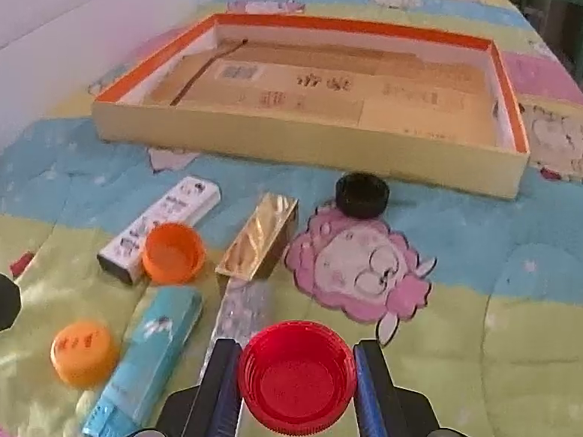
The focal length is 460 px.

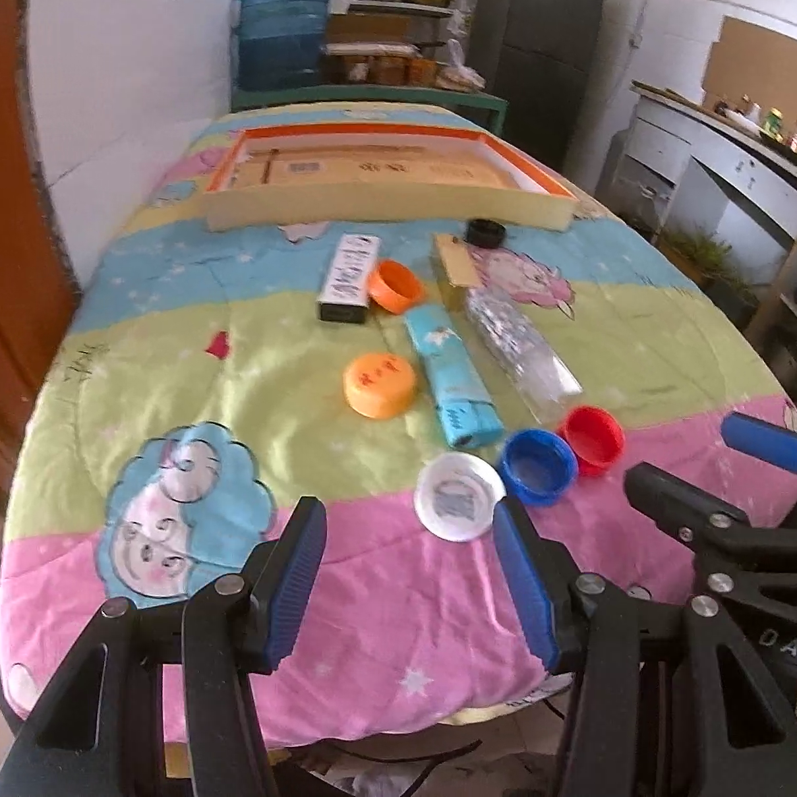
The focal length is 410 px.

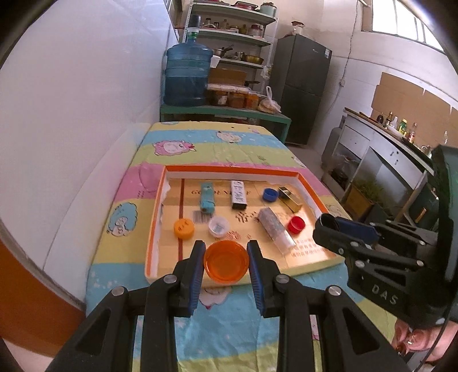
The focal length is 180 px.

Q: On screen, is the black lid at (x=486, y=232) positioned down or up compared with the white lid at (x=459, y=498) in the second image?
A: up
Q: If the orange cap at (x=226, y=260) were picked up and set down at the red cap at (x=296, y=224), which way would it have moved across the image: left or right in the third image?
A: right
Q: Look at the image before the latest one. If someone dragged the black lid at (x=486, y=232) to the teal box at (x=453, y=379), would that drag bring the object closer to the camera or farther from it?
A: closer
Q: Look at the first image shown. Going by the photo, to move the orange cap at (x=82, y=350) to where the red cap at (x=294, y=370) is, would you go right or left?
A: right
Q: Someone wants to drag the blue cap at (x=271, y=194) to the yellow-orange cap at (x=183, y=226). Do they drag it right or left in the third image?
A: left
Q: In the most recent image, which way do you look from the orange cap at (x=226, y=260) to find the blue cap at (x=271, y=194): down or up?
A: up
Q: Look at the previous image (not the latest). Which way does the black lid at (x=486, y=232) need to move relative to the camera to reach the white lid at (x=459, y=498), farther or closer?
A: closer
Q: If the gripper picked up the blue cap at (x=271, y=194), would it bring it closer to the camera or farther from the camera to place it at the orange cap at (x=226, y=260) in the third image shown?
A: closer
